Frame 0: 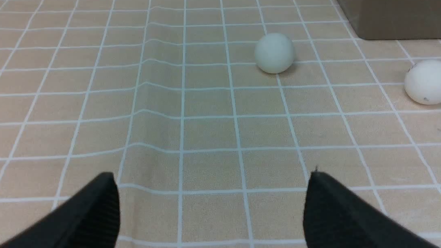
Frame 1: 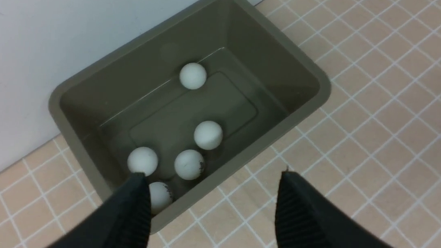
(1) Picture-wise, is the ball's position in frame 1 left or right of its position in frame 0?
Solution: left
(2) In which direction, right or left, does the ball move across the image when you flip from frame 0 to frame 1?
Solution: left
